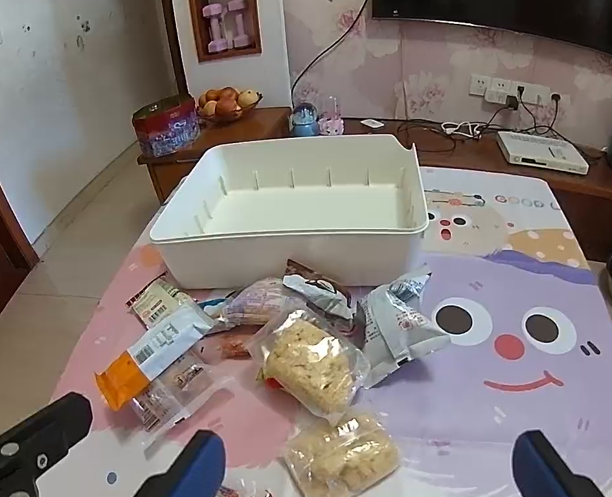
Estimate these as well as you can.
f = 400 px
Is pixel (236, 69) set back farther from the camera than pixel (144, 375)? (Y/N)
Answer: Y
Out of the cartoon tablecloth at (530, 397) and pixel (220, 250), which is closer in?
Answer: the cartoon tablecloth at (530, 397)
Compute the depth of pixel (199, 71) in camera coordinates. (in m)
Answer: 1.54 m
Check whether the distance from the camera to pixel (495, 20) is below 2 m. (Y/N)
Answer: Y
How far away does pixel (147, 218) sit from the point where this was shot, in m?
Answer: 1.96 m
Quick one: depth of pixel (433, 15), in m?
Answer: 1.24 m
Compute the norm of the vector from the cartoon tablecloth at (530, 397) to pixel (199, 71). (in m)
Answer: 1.67 m
Please compute the straight-line distance between pixel (147, 218) and pixel (433, 15). (in m)
Answer: 1.61 m
